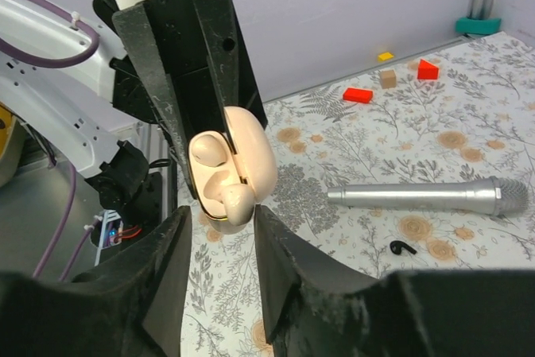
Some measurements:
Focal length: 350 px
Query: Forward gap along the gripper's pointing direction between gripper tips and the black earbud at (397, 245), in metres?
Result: 0.125 metres more.
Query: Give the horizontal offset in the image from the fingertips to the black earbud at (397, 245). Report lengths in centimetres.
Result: It comes to 22.2 centimetres to the right.
